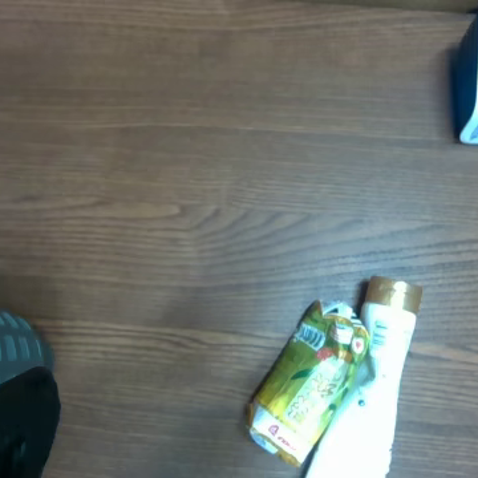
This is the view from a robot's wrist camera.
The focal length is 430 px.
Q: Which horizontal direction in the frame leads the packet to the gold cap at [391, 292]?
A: Right
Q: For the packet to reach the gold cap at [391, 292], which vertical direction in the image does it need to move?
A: Up
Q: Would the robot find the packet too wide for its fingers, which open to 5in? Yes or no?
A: No
